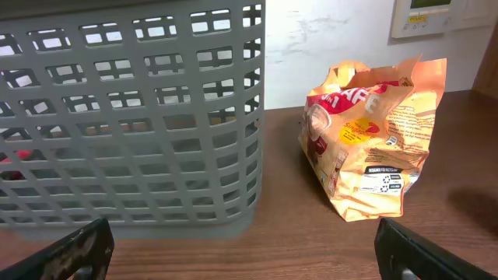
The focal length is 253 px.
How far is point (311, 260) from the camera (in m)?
0.262
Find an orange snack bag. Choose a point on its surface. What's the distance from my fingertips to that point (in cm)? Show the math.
Where the fingertips would meet: at (246, 231), depth ≈ 9.5 cm
Orange snack bag: at (369, 148), depth ≈ 26.9 cm
Ahead = object depth − fingertip depth = 26.9 − 9.5 = 17.4 cm
Right of the fingertips ≈ 13.2 cm
Down from the fingertips ≈ -2.5 cm
Distance = √(ahead² + right² + down²) = √(17.4² + 13.2² + (-2.5)²) = 22.0 cm
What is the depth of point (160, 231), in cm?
28.9
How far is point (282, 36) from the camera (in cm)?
54.2
